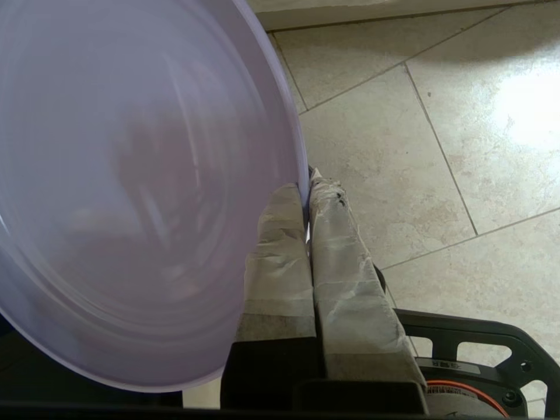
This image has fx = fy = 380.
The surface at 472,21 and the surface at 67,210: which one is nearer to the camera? the surface at 67,210
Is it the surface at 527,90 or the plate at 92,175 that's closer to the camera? the plate at 92,175
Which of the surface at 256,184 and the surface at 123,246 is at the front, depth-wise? the surface at 256,184
